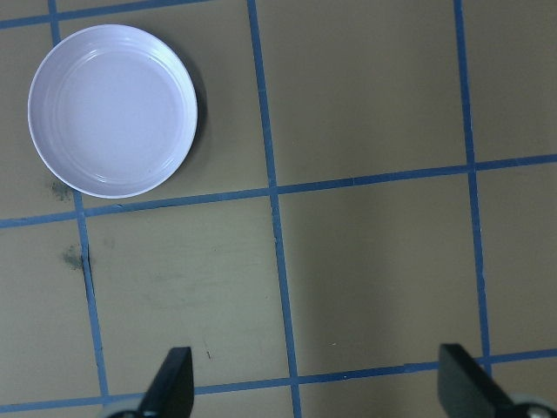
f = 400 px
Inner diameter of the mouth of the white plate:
19 cm
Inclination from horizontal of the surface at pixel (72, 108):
6°
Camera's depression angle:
86°
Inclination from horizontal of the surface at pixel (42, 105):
39°
